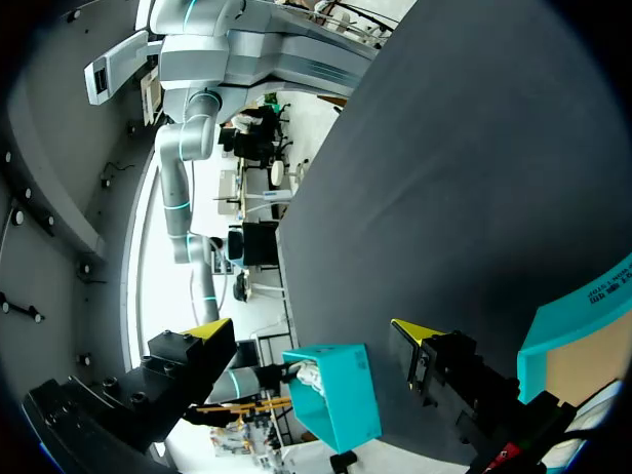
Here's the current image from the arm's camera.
Along the camera's viewing axis, the point at (343,334) is 2 ft out.
In terms of distance to the camera, between the point at (253,258) and the point at (258,112) the larger belongs to the point at (258,112).
Looking at the point at (270,237) and the point at (428,90), the camera sits closer to the point at (428,90).
From where the picture was taken, the point at (268,176) is about 13 ft away.
